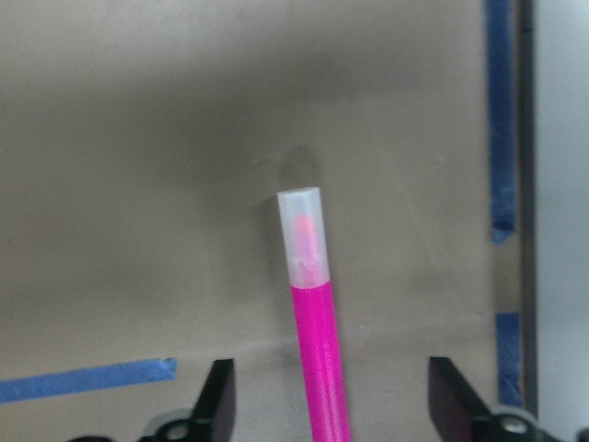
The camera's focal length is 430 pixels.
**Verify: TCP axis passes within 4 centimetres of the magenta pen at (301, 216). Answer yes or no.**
No.

